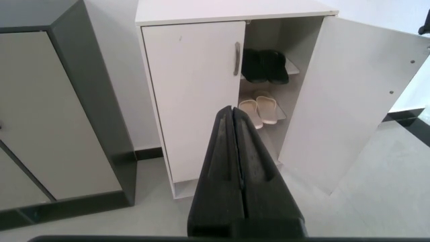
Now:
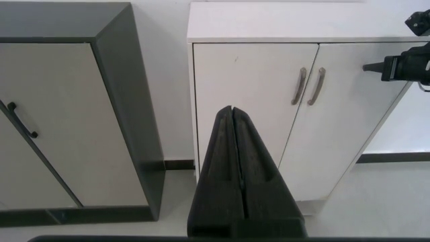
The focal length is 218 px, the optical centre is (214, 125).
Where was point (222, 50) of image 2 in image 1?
[167, 32]
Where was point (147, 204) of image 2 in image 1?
[121, 189]
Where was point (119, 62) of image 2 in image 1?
[76, 52]
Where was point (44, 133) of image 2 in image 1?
[8, 126]
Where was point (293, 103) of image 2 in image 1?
[234, 74]
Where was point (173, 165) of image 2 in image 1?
[143, 154]
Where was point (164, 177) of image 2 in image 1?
[137, 167]
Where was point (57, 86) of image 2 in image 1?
[18, 76]
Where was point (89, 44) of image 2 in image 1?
[45, 32]
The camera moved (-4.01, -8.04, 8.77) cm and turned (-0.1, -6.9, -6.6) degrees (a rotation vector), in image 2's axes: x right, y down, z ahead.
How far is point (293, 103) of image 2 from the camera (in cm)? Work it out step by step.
Same point in image 1: (234, 74)
Lens distortion: small
With the camera's turn undone = (234, 74) rotated by (0.1, 6.9, 6.6) degrees = (267, 77)
Parallax in x = 267 - 293 = -26 px
Pixels from centre = 267 - 214 = 53 px
Depth = (focal length * move right - pixels from centre * move ahead) / parallax = (218 * (-4.01) - 53 * 8.77) / (-26) = (-874.18 - 464.81) / (-26) = -1338.99 / (-26) = 51.5 cm
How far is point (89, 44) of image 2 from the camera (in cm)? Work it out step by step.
Same point in image 1: (45, 32)
Lens distortion: small
With the camera's turn undone = (45, 32) rotated by (0.1, 6.9, 6.6) degrees = (94, 23)
Parallax in y = 23 - 44 = -21 px
Pixels from centre = 23 - 125 = -102 px
Depth = (focal length * move down - pixels from centre * move ahead) / parallax = (218 * (-8.04) - (-102) * 8.77) / (-21) = (-1752.72 - (-894.54)) / (-21) = -858.18 / (-21) = 40.9 cm
